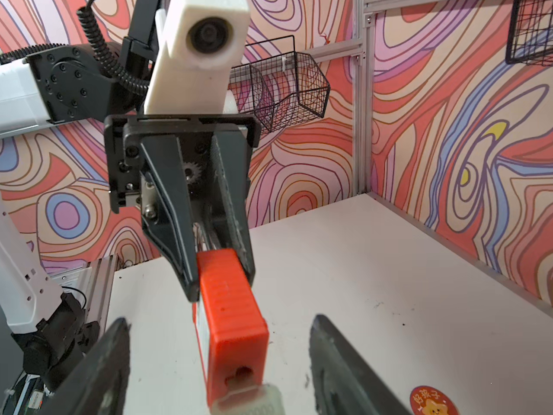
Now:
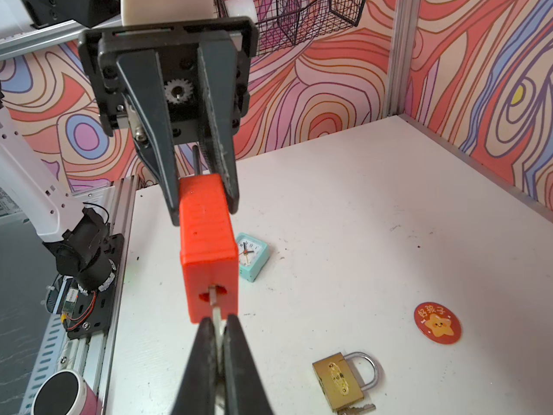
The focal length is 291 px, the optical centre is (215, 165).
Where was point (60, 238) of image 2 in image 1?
[33, 329]
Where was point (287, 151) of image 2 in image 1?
[270, 228]
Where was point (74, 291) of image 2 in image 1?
[38, 395]
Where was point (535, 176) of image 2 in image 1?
[494, 249]
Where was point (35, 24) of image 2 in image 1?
[51, 120]
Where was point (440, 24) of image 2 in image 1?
[391, 116]
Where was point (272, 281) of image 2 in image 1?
hidden
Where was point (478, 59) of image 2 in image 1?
[427, 146]
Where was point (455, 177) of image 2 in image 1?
[426, 252]
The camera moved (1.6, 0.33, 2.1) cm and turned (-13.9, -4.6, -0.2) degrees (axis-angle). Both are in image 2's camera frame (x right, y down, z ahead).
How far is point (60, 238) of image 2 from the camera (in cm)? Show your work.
Same point in image 1: (33, 329)
Lens distortion: small, but non-square pixels can throw off triangulation
Estimated depth: about 43.7 cm
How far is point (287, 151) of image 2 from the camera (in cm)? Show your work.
Same point in image 1: (270, 228)
Lens distortion: small
Without the rotation = (270, 228) rotated by (13.9, 4.6, 0.2) degrees = (293, 157)
Shift in x = 293 - 287 = 6 px, too small to triangulate
Estimated depth: about 74.1 cm
